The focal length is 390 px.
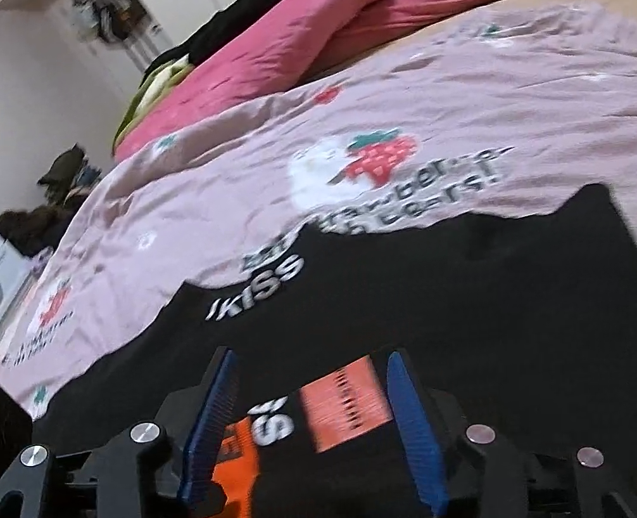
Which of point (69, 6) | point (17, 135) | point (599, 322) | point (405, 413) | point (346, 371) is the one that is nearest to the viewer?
point (405, 413)

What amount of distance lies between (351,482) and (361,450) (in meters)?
0.017

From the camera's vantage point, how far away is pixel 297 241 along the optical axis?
314 millimetres

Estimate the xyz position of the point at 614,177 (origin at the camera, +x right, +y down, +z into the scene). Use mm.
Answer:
(198, -54, 200)

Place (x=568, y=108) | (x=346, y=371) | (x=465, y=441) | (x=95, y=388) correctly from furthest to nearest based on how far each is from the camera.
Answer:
(x=95, y=388)
(x=568, y=108)
(x=346, y=371)
(x=465, y=441)

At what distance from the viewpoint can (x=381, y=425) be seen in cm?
17.7

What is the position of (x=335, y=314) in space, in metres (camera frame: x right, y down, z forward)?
(0.011, 0.035, 0.245)

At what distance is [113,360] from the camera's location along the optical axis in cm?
34.0

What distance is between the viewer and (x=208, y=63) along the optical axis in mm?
801

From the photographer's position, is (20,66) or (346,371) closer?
(346,371)

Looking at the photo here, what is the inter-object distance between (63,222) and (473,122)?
6.278 ft

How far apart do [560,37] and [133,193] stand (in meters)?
0.726

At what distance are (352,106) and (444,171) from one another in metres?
0.250

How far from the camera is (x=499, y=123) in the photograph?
30.9 centimetres

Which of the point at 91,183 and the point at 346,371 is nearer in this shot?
the point at 346,371

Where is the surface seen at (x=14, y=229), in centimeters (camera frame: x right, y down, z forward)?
(-149.8, -15.1, 148.0)

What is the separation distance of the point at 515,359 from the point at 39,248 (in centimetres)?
196.9

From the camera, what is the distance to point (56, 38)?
2.409m

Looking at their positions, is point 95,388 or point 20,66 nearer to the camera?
point 95,388

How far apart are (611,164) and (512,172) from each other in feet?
0.256

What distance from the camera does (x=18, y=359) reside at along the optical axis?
513 mm

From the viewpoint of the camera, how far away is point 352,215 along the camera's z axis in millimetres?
330

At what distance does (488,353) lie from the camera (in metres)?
0.170
